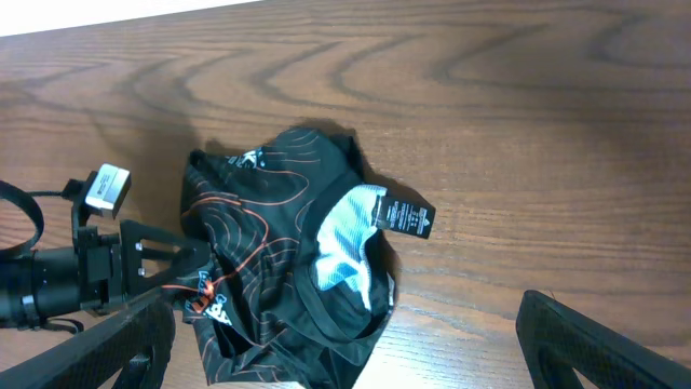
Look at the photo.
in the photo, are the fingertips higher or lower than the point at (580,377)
Higher.
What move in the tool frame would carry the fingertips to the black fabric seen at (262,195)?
Left by 7.9 centimetres, down by 7.3 centimetres, forward by 23.7 centimetres.
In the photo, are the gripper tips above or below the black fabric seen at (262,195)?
Below.
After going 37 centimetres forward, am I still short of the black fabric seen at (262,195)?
Nope.
